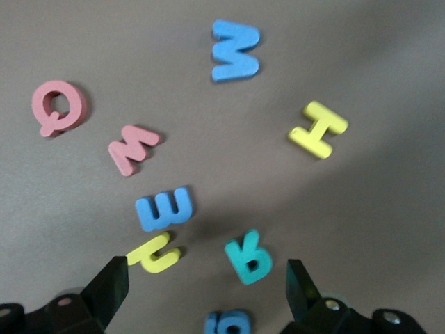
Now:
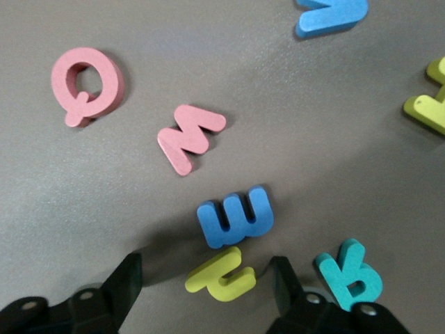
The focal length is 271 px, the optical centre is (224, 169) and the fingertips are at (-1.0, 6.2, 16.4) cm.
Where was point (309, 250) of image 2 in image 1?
[220, 236]
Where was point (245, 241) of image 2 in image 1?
[171, 227]
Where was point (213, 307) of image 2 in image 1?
[146, 277]
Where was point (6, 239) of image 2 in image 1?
out of view
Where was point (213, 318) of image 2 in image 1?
[146, 286]
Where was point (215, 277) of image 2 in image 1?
[147, 254]
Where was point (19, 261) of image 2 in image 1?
out of view
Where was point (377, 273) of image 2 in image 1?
[267, 254]
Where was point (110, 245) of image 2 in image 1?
[69, 228]
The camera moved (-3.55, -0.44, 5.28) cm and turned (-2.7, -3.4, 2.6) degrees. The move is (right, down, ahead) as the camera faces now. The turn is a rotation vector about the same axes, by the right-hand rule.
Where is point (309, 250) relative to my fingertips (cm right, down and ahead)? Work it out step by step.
Match in image 1: (220, 236)
Lens distortion: small
Corrected for the turn = (220, 236) rotated by (2.7, 3.4, -2.6) degrees = (239, 222)
Disparity in x = 239 - 309 = -70 px
Pixels from centre = 239 - 224 = 15 px
Depth = (focal length * move right - pixels from centre * move ahead) / disparity = (271 * (-3.55) - 15 * 5.28) / (-70) = (-962.05 - 79.2) / (-70) = -1041.25 / (-70) = 14.9 cm
Right of the camera = (x - centre x) * depth / focal length = (309 - 224) * 14.9 / 271 = 4.7 cm
Down from the camera = (y - centre y) * depth / focal length = (250 - 169) * 14.9 / 271 = 4.5 cm
Offset = (right, down, depth) - fingertips = (4.7, 4.5, 14.9) - (-1.0, 6.2, 16.4) = (5.7, -1.7, -1.5) cm
Between the fingers? no
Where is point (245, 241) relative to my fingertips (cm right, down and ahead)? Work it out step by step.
Match in image 1: (171, 227)
Lens distortion: small
Corrected for the turn = (171, 227) rotated by (2.7, 3.4, -2.6) degrees = (190, 215)
Disparity in x = 190 - 245 = -55 px
Pixels from centre = 190 - 224 = -34 px
Depth = (focal length * move right - pixels from centre * move ahead) / disparity = (271 * (-3.55) - (-34) * 5.28) / (-55) = (-962.05 - (-179.52)) / (-55) = -782.53 / (-55) = 14.2 cm
Right of the camera = (x - centre x) * depth / focal length = (245 - 224) * 14.2 / 271 = 1.1 cm
Down from the camera = (y - centre y) * depth / focal length = (241 - 169) * 14.2 / 271 = 3.8 cm
Offset = (right, down, depth) - fingertips = (1.1, 3.8, 14.2) - (-1.0, 6.2, 16.4) = (2.1, -2.4, -2.2) cm
Between the fingers? no
